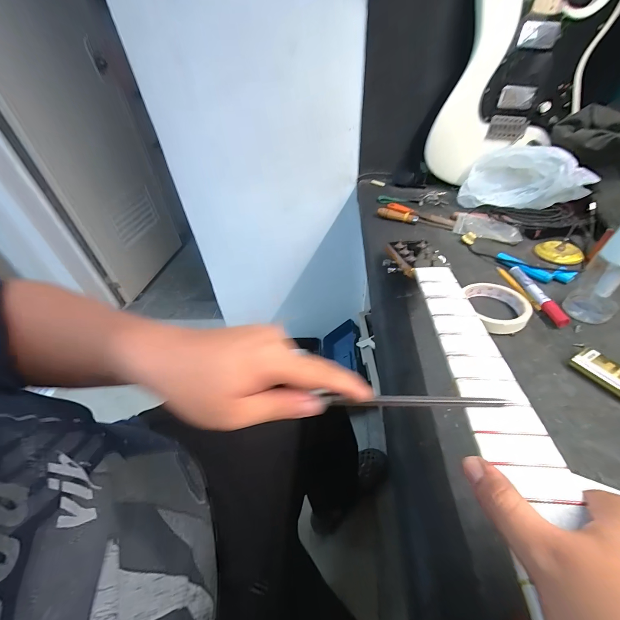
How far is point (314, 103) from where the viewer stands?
77.1cm

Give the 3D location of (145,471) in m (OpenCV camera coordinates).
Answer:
(-0.176, 0.174, 0.306)

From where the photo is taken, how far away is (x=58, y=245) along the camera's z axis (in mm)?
1203

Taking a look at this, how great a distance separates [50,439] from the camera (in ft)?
0.714

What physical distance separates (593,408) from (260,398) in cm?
36.2

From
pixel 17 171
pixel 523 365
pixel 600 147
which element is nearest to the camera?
pixel 523 365

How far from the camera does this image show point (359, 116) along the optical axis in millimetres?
821

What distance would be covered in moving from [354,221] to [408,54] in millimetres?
432

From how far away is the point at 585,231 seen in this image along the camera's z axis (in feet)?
1.731

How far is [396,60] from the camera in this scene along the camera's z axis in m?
0.707

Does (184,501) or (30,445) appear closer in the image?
(30,445)

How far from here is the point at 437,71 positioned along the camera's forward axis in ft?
2.343

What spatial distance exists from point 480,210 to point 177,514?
765mm

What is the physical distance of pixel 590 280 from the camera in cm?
39.6

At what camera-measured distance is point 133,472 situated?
0.284 meters

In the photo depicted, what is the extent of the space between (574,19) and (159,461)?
1054 millimetres

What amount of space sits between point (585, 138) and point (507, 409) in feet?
2.182

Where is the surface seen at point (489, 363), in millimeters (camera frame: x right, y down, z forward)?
(164, 49, 260)

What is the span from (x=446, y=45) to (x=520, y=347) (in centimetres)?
75.2

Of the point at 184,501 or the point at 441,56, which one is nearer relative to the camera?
the point at 184,501

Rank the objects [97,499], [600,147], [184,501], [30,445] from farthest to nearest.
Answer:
[600,147] → [184,501] → [97,499] → [30,445]

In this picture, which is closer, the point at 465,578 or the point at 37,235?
the point at 465,578

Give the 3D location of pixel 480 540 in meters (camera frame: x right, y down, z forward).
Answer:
(0.143, 0.194, 0.239)
